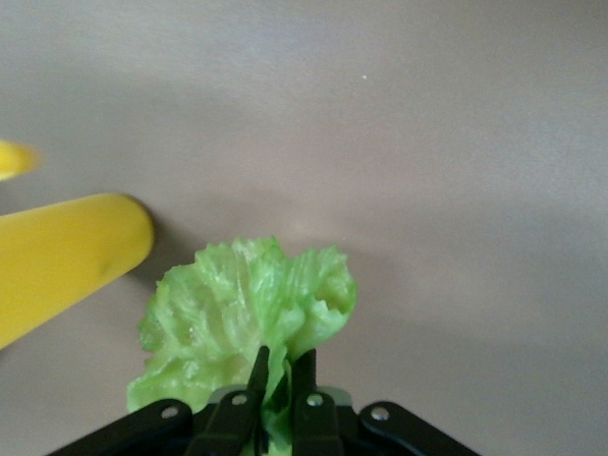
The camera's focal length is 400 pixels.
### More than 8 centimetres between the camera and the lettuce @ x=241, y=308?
yes

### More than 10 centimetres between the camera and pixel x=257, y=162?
yes

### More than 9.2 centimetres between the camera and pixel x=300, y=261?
yes

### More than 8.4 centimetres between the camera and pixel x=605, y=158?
yes

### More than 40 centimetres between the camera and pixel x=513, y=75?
no

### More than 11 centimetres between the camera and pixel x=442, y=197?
yes

